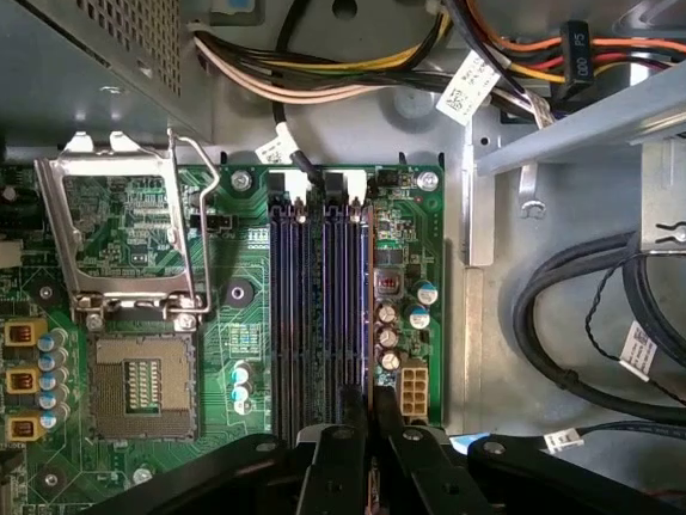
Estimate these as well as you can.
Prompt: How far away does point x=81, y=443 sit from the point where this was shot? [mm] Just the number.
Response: 184

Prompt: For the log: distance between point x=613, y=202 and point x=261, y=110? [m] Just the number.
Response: 0.151

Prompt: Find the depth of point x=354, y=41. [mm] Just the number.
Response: 189

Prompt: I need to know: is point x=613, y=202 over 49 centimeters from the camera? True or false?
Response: False

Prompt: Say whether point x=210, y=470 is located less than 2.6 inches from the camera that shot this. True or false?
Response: False

